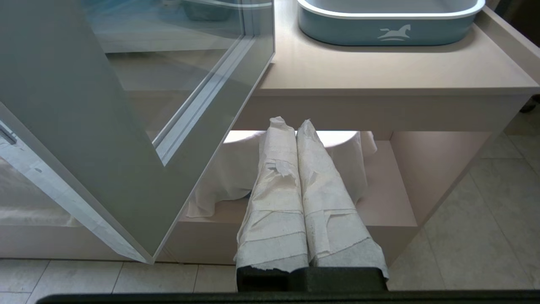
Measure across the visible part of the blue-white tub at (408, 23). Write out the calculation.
Physical span ≈ 32.0 cm
Edge pixels: (298, 23), (473, 23)
Span in the image = 473 − 298 = 175 px
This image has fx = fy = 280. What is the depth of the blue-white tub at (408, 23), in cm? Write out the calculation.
Depth = focal length × physical span ÷ span in the image = 280 × 32.0 ÷ 175 = 51.2 cm
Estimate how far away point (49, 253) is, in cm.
110.2
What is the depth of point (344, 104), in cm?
46.0
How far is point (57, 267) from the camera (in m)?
1.156
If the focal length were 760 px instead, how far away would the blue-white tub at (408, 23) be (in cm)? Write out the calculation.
Depth = focal length × physical span ÷ span in the image = 760 × 32.0 ÷ 175 = 139.0 cm
